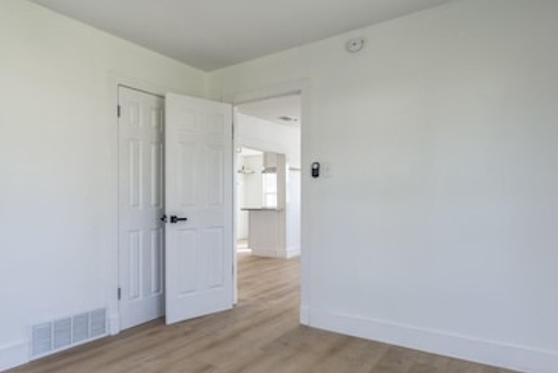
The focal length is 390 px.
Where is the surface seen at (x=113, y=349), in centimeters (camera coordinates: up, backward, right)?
(-127, -278, -130)

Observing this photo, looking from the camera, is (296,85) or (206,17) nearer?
(206,17)

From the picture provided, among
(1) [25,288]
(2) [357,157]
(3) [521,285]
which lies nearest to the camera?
(1) [25,288]

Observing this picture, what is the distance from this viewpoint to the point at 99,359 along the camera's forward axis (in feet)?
8.47

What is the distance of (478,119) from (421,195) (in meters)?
0.65

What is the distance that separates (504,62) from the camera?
3.05 m

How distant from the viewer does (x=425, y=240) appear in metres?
3.25

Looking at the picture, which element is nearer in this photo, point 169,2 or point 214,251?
point 169,2

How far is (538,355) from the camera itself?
114 inches

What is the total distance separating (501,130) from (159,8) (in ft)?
8.40

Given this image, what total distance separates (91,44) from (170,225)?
1.71 metres

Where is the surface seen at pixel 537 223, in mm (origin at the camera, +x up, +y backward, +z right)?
(-250, -2931, 1618)

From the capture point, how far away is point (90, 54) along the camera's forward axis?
2.99m

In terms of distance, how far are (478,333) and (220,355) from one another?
1.83 meters

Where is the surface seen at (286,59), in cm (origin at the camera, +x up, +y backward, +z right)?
(122, -386, 3)

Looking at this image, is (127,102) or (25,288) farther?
(127,102)

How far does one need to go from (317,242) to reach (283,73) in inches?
64.8

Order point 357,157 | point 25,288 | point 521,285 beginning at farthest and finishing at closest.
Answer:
point 357,157 > point 521,285 > point 25,288

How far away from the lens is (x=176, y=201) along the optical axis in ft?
11.6

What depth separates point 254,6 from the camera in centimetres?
293

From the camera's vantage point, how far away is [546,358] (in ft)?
9.43

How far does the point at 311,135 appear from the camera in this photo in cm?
369

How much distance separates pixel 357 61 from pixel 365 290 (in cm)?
193
